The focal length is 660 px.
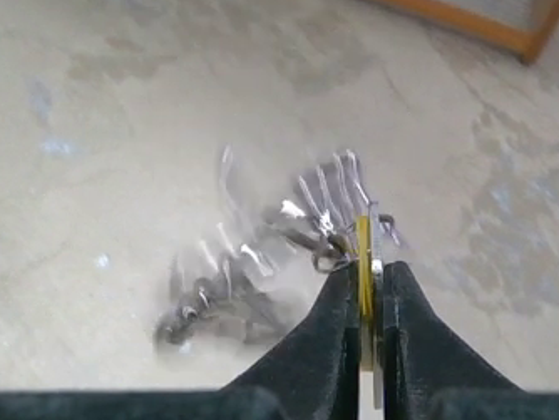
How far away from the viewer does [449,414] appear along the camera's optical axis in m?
0.034

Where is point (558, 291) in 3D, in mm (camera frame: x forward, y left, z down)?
(416, -184, 55)

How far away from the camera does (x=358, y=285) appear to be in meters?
0.125

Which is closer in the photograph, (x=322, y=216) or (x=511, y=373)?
(x=511, y=373)

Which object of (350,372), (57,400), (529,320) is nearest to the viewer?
(57,400)

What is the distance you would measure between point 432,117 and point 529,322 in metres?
0.168

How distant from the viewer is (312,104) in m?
0.477

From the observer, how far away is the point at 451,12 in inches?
20.15

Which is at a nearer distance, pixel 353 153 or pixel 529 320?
pixel 529 320

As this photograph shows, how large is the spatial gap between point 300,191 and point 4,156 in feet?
0.604

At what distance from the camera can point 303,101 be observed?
18.84 inches

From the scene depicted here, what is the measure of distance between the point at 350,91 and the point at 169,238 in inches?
6.91

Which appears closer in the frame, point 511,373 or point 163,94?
point 511,373

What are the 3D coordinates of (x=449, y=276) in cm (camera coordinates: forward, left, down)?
(41.5, -11.0, 4.3)

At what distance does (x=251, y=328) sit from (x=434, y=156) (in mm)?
182

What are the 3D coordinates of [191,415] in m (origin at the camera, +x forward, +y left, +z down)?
(0.034, 0.004, 0.010)

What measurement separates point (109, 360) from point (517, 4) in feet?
1.445

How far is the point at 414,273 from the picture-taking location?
415 millimetres

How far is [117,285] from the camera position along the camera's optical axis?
0.396 meters

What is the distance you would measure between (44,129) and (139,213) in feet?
0.288

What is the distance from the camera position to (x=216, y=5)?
1.700 feet

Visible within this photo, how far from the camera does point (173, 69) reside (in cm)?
48.2

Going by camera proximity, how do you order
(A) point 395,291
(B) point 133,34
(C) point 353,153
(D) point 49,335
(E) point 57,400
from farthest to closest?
(B) point 133,34 > (C) point 353,153 > (D) point 49,335 > (A) point 395,291 > (E) point 57,400
